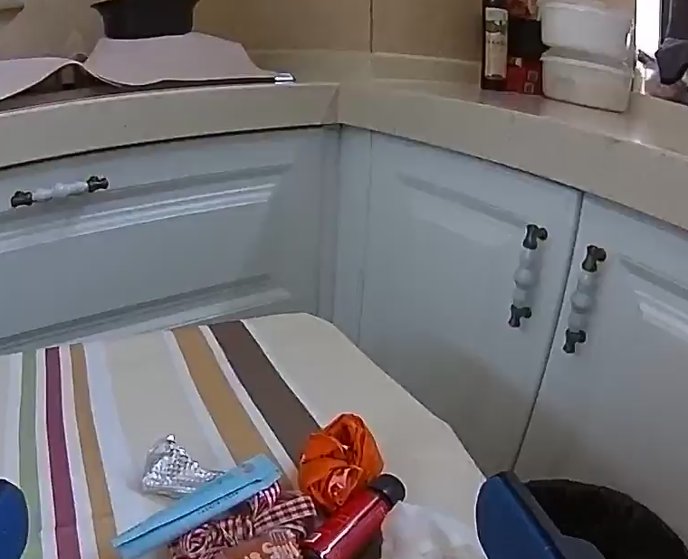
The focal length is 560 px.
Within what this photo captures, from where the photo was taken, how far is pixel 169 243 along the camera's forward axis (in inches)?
27.84

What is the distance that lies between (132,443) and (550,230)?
18.13 inches

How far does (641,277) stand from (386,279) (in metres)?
0.395

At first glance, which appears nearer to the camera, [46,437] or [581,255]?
[46,437]

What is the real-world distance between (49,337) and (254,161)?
36.4 centimetres

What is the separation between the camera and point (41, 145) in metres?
0.546

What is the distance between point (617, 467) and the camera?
1.768ft

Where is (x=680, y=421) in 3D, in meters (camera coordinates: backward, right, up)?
(-0.472, 0.345, -0.130)

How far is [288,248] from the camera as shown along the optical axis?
83.6cm

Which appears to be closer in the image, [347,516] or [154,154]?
[347,516]

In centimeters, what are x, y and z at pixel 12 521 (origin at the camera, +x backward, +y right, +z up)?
(-8.5, -6.2, -4.6)

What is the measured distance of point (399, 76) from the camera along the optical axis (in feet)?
2.997

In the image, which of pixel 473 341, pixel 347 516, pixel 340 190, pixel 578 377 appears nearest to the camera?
pixel 347 516

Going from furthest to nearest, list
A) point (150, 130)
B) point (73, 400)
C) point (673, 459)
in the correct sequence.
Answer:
point (150, 130)
point (673, 459)
point (73, 400)

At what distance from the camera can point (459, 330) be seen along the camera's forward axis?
0.711 m

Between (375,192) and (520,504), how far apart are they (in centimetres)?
71.7

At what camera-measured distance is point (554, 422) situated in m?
0.608

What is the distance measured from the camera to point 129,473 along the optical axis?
0.289 metres

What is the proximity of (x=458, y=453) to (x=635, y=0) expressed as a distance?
3.261 feet

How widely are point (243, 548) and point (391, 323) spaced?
0.612 m

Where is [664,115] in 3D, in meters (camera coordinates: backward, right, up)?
(-0.880, 0.605, 0.311)

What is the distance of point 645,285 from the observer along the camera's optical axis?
0.492 m

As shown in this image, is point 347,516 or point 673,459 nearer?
point 347,516
